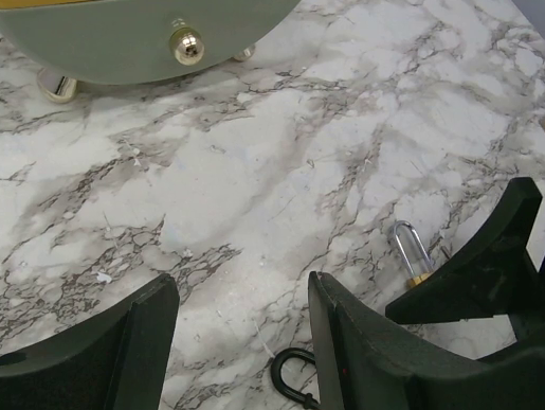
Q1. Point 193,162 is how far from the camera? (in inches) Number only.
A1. 12.2

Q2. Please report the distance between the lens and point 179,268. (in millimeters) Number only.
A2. 271

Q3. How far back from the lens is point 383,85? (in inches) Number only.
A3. 16.7

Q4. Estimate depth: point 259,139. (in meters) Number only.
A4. 0.341

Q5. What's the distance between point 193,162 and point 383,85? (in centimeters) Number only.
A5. 22.4

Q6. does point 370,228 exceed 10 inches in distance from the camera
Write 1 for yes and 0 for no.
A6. 1

